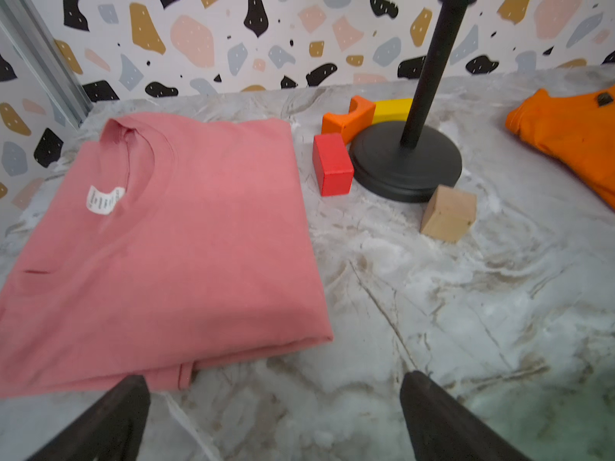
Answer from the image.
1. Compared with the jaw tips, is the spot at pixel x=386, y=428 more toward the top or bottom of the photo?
bottom
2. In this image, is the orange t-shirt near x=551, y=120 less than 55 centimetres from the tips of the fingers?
yes
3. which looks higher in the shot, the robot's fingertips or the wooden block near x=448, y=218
the wooden block near x=448, y=218
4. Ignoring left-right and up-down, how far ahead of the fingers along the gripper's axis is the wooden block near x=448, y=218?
approximately 12.3 centimetres
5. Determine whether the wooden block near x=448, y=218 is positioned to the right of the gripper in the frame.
yes
